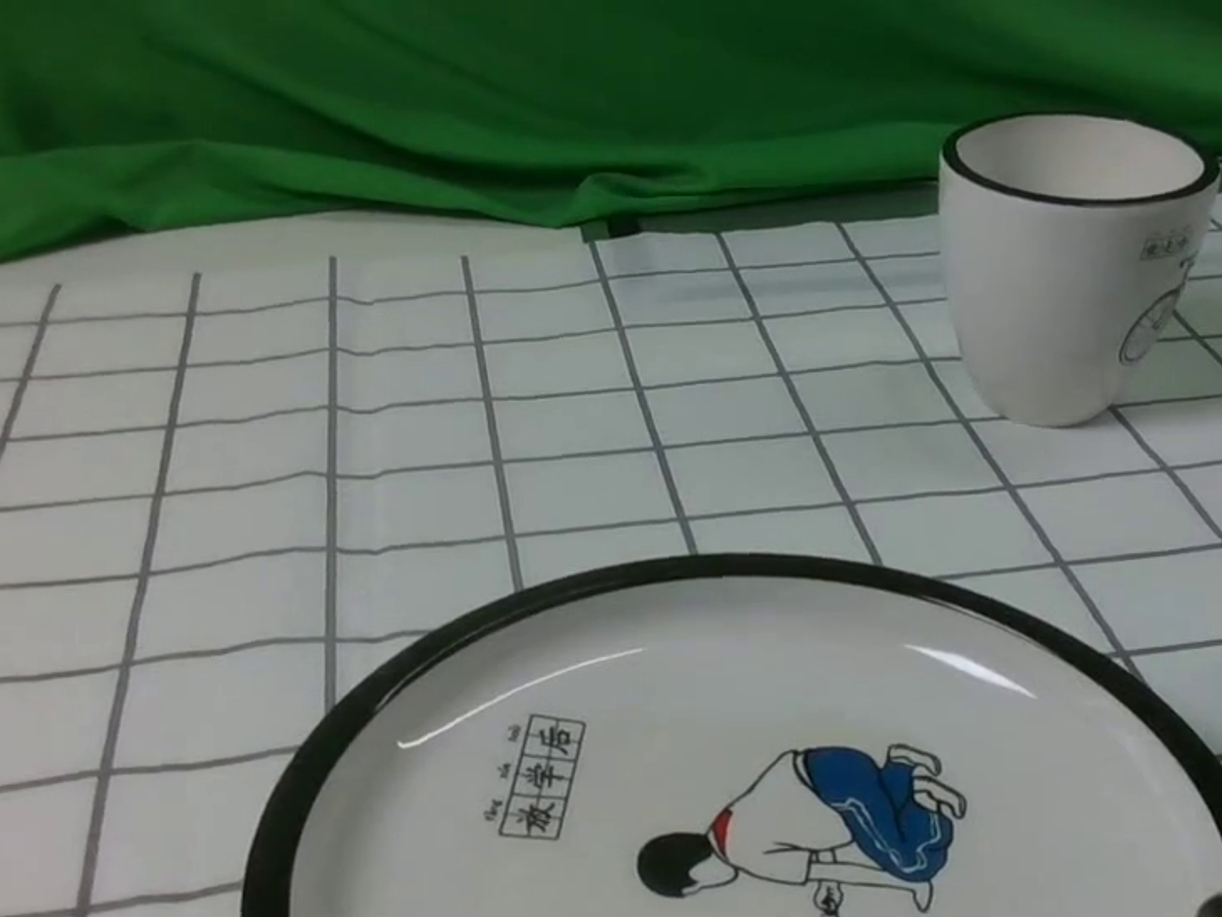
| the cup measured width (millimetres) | 69 |
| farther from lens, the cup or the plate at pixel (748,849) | cup |
